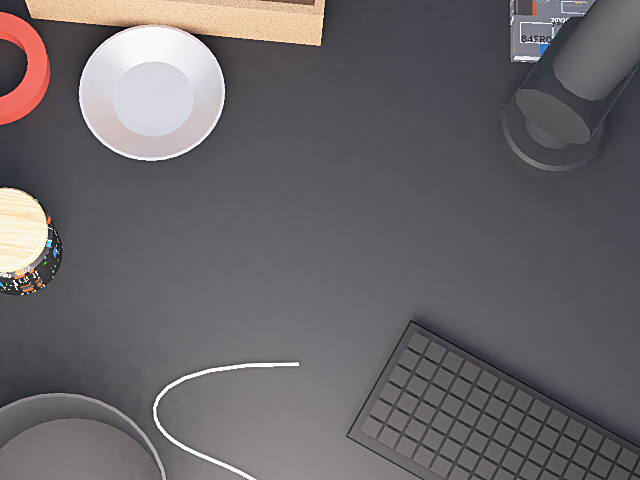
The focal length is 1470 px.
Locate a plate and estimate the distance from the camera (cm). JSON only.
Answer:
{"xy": [152, 92], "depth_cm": 150.1}

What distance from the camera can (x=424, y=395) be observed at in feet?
4.655

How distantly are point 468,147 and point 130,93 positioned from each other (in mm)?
349

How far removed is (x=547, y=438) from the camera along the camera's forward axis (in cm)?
140.9

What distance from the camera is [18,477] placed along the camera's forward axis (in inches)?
54.83

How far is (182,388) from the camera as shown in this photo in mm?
1425

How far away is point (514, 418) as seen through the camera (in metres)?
1.413

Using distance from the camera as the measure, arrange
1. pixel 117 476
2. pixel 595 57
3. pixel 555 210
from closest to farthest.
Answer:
1. pixel 595 57
2. pixel 117 476
3. pixel 555 210

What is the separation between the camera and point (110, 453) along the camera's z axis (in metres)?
1.402

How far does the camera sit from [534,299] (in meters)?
1.463

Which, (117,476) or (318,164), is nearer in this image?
(117,476)

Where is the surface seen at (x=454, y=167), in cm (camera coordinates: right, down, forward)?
(13.7, -7.4, 149.7)

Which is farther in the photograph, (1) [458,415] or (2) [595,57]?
(1) [458,415]

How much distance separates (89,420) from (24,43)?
0.388 metres

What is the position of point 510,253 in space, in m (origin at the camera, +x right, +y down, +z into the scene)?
(0.191, 0.014, 1.475)

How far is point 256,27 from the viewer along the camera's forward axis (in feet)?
4.907

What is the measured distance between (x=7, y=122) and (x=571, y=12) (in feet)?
1.939

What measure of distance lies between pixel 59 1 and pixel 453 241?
46.3cm
